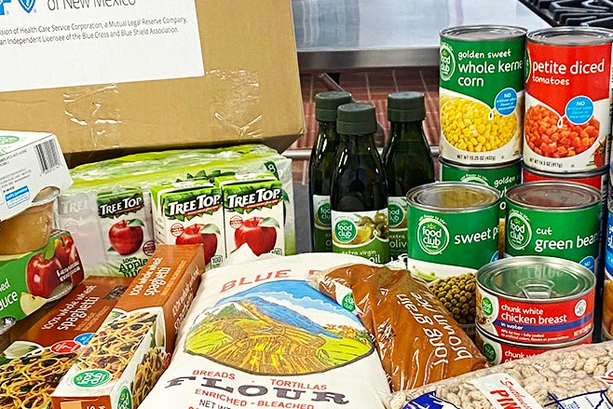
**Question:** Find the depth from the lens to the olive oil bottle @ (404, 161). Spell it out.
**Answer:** One hundred nineteen centimetres.

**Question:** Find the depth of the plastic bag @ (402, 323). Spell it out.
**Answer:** Ninety-nine centimetres.

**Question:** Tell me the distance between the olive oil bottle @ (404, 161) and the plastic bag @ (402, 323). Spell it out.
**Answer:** Twenty-three centimetres.

